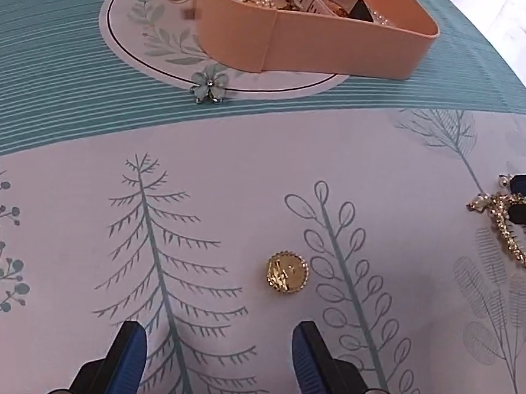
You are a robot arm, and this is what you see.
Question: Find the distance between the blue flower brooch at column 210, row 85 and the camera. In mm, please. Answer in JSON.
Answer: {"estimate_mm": 195}

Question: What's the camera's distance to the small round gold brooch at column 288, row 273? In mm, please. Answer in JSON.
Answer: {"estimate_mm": 160}

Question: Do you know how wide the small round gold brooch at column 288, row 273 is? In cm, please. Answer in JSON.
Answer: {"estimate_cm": 2.1}

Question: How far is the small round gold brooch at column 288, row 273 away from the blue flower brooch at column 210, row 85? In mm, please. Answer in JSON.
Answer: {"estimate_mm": 113}

